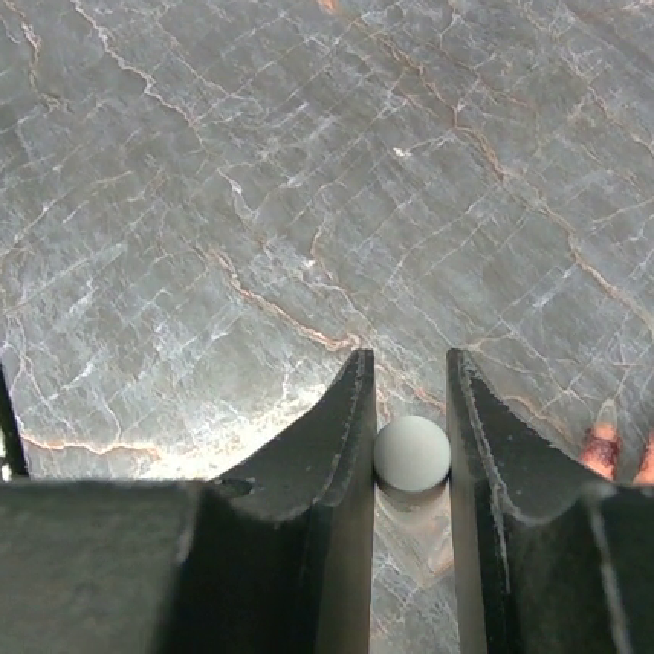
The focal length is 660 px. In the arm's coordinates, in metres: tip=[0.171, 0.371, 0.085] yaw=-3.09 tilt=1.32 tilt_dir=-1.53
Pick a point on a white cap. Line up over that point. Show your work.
White cap: pixel (413, 448)
Spot straight below the gripper: (407, 436)
Error right in the image ≈ -0.001 m
Error up in the image ≈ -0.023 m
Image right, in the arm's axes = (cos(yaw), sin(yaw)) = (cos(-3.09), sin(-3.09)) = (-0.999, -0.052)
Image up, in the arm's axes = (-sin(yaw), cos(yaw)) = (0.052, -0.999)
Move = error right * image right + error up * image up = -0.001 * (-0.999, -0.052) + (-0.023) * (0.052, -0.999) = (0.000, 0.023) m
New position = tip + move = (0.171, 0.371) + (0.000, 0.023) = (0.171, 0.394) m
Length of the move = sqrt(0.000^2 + 0.023^2) = 0.023 m
Lined up to begin with (within 0.02 m)? 0.023 >= 0.02, so no
